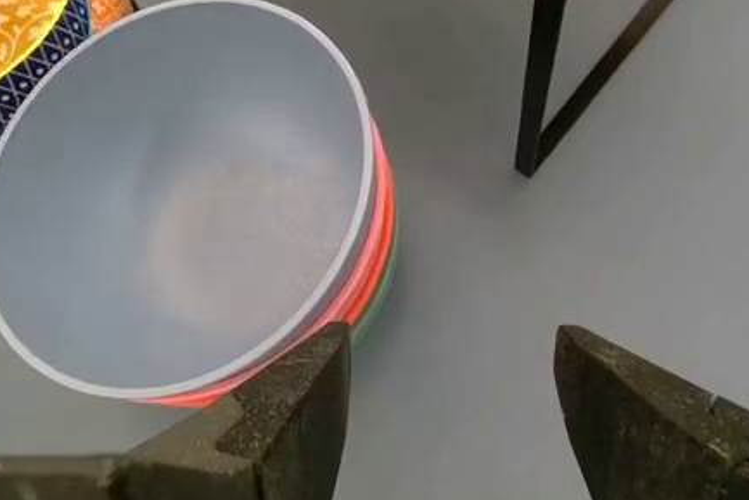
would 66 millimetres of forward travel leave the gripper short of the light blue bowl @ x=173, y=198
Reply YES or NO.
YES
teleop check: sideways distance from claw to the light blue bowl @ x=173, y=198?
left: 11.7 centimetres
